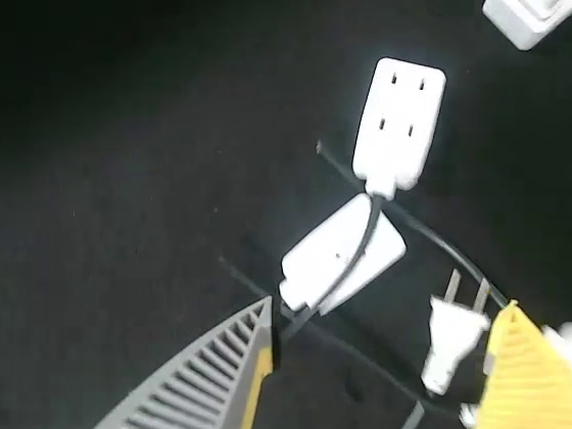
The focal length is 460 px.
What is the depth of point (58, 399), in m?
0.231
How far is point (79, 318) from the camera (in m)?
0.229
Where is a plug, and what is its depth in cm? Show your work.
Location: (458, 326)
Endpoints: (430, 330), (480, 335)
Size in pixels = √((480 − 430)² + (335 − 330)²) = 50 px
Actual size ≈ 2.1 cm
Depth = focal length × actual size / size in pixels = 460 × 2.1 / 50 = 19.3 cm
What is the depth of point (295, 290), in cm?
20.2
